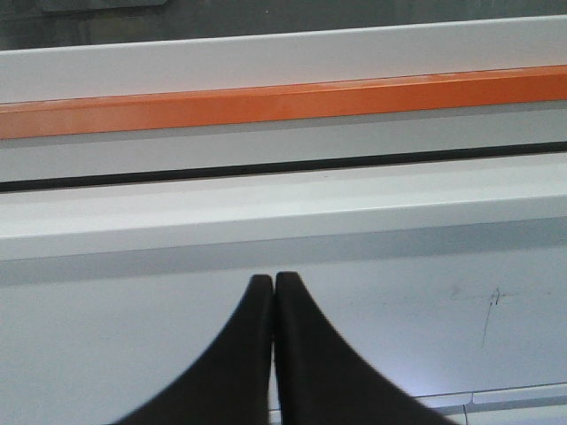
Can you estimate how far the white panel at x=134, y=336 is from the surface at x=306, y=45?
approx. 27 cm
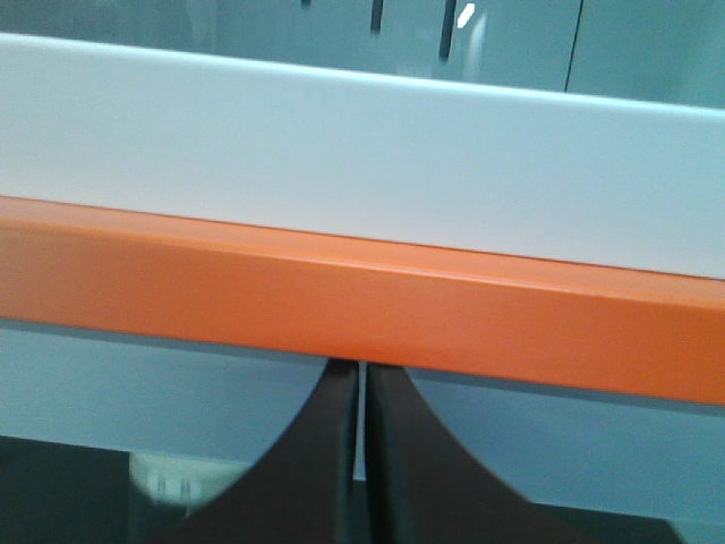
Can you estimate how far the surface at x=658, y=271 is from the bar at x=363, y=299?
approx. 7 cm
